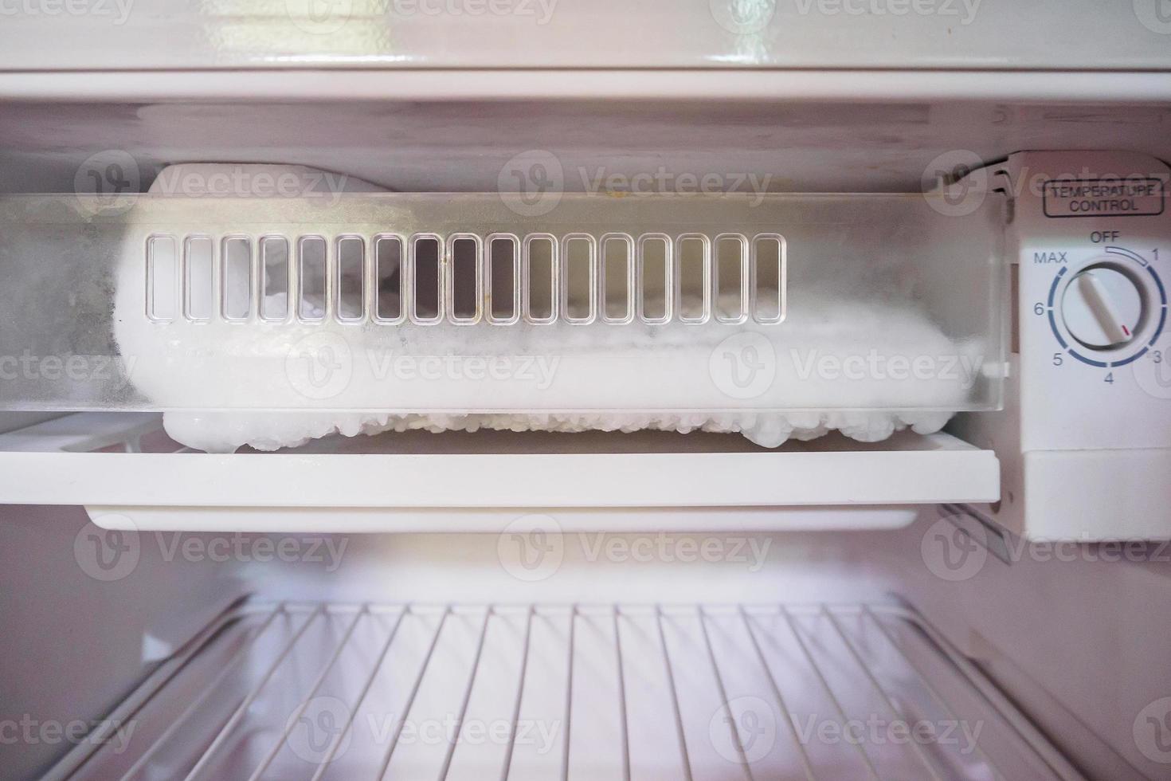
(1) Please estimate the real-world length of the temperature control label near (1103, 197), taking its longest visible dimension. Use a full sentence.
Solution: Lengthwise, the temperature control label near (1103, 197) comes in at around 1.6 inches.
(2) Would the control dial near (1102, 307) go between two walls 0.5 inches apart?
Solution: no
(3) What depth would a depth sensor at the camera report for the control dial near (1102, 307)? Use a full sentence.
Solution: From the lens, the control dial near (1102, 307) is about 10.3 inches away.
